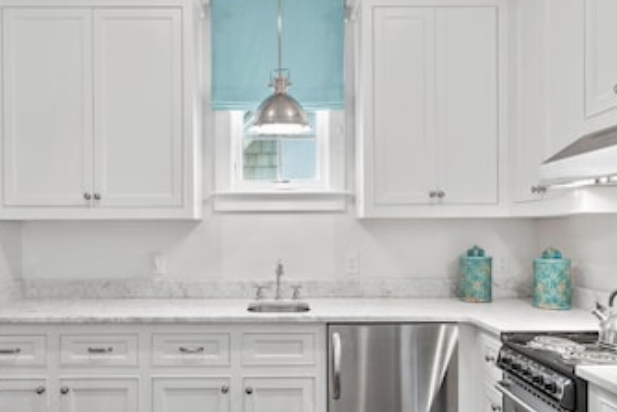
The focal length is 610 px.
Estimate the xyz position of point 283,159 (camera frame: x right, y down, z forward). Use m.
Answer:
(-0.15, -0.27, 3.69)

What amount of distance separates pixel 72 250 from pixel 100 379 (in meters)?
0.95

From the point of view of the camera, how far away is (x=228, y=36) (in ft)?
12.0

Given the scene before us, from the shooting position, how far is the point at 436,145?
331 cm

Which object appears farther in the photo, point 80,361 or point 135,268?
point 135,268

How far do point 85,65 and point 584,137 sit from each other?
2433mm

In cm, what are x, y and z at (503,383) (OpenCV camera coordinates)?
(76, 70, 237)

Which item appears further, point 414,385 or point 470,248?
point 470,248

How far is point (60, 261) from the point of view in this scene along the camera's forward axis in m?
3.52

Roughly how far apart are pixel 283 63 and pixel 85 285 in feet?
5.72

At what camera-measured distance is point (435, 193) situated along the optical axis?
3.29 m

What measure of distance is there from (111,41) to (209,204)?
3.40ft

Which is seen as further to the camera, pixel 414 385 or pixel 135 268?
pixel 135 268

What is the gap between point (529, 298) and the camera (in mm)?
3576

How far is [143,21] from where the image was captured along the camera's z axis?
326 cm

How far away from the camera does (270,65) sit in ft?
11.9

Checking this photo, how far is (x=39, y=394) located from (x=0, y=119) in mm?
1433

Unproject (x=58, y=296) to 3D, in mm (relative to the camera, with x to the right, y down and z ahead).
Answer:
(-1460, 529, 3477)

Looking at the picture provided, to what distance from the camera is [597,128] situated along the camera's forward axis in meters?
2.41

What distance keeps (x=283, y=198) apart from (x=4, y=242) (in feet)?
5.18

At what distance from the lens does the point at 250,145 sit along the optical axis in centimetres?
369
